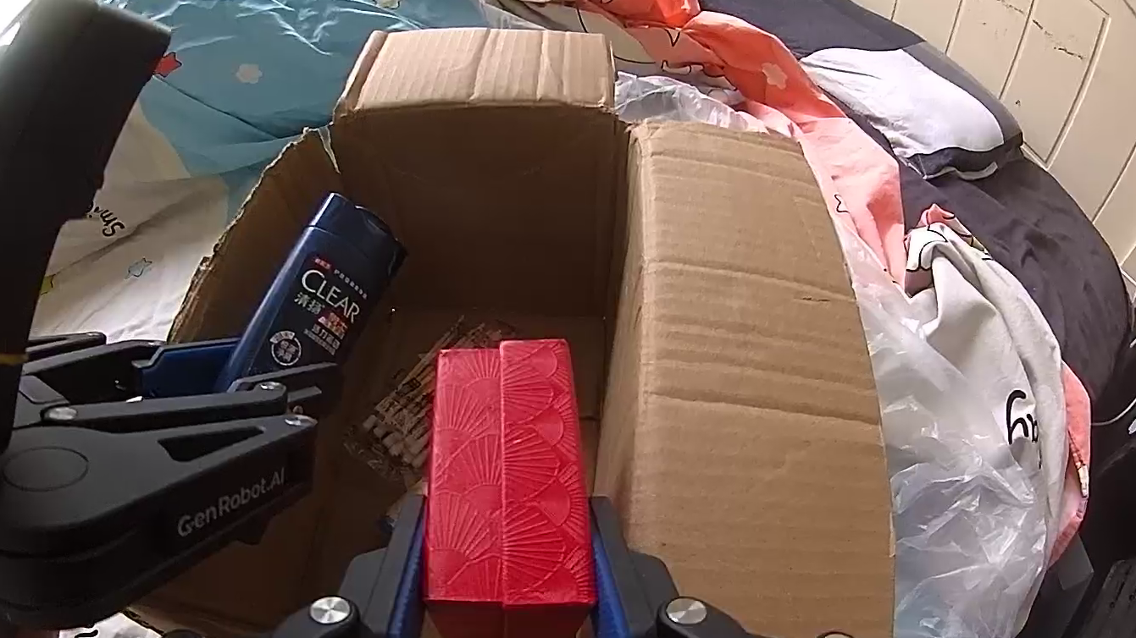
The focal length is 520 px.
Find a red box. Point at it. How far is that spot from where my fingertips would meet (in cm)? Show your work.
Where the fingertips would meet: pixel (509, 525), depth: about 12.9 cm
Red box: pixel (510, 586), depth: about 9.4 cm
Ahead = object depth - fingertip depth = 9.4 - 12.9 = -3.5 cm
Right of the fingertips: about 0.0 cm
Down from the fingertips: about 0.2 cm
Distance = sqrt(ahead^2 + right^2 + down^2) = sqrt((-3.5)^2 + 0.0^2 + 0.2^2) = 3.5 cm
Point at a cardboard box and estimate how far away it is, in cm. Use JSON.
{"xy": [679, 250], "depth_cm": 16.6}
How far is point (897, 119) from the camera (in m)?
0.446
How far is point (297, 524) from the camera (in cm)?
26.1
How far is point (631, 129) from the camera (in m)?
0.217
